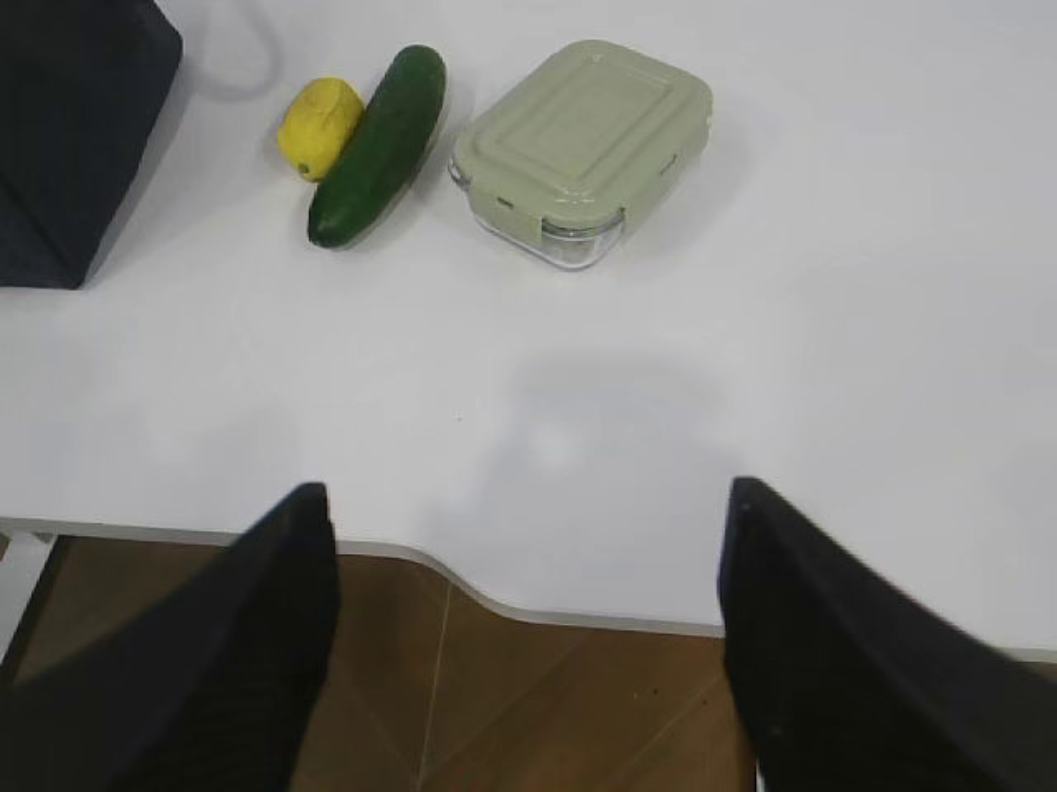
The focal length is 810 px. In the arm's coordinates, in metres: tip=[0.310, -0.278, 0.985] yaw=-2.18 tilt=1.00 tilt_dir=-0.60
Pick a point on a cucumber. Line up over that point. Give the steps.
Cucumber: pixel (380, 157)
Going straight down, the gripper lands at: (526, 749)
Offset right in the picture: about -0.077 m
Offset up in the picture: about 0.302 m
Picture right, in the arm's axes = (cos(yaw), sin(yaw)) = (cos(-2.18), sin(-2.18)) = (-0.572, -0.820)
Picture up, in the arm's axes = (-sin(yaw), cos(yaw)) = (0.820, -0.572)
Move = offset right * picture right + offset up * picture up = -0.077 * (-0.572, -0.820) + 0.302 * (0.820, -0.572) = (0.292, -0.110) m
Goal = tip + move = (0.310, -0.278) + (0.292, -0.110) = (0.602, -0.388) m
Length of the move = sqrt(0.292^2 + (-0.110)^2) = 0.312 m
Lined up already (within 0.02 m)? 0.312 >= 0.02, so no
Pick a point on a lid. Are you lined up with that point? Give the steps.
Lid: pixel (582, 141)
Going straight down, the gripper lands at: (526, 749)
Offset right in the picture: about 0.033 m
Offset up in the picture: about 0.279 m
Picture right, in the arm's axes = (cos(yaw), sin(yaw)) = (cos(-2.18), sin(-2.18)) = (-0.572, -0.820)
Picture up, in the arm's axes = (-sin(yaw), cos(yaw)) = (0.820, -0.572)
Move = offset right * picture right + offset up * picture up = 0.033 * (-0.572, -0.820) + 0.279 * (0.820, -0.572) = (0.210, -0.187) m
Goal = tip + move = (0.310, -0.278) + (0.210, -0.187) = (0.520, -0.465) m
Length of the move = sqrt(0.210^2 + (-0.187)^2) = 0.281 m
Lined up (within 0.02 m)? 0.281 >= 0.02, so no
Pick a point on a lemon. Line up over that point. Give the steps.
Lemon: pixel (324, 114)
Going straight down, the gripper lands at: (526, 749)
Offset right in the picture: about -0.111 m
Offset up in the picture: about 0.332 m
Picture right, in the arm's axes = (cos(yaw), sin(yaw)) = (cos(-2.18), sin(-2.18)) = (-0.572, -0.820)
Picture up, in the arm's axes = (-sin(yaw), cos(yaw)) = (0.820, -0.572)
Move = offset right * picture right + offset up * picture up = -0.111 * (-0.572, -0.820) + 0.332 * (0.820, -0.572) = (0.336, -0.099) m
Goal = tip + move = (0.310, -0.278) + (0.336, -0.099) = (0.646, -0.377) m
Length of the move = sqrt(0.336^2 + (-0.099)^2) = 0.350 m
Lined up already (within 0.02 m)? 0.350 >= 0.02, so no
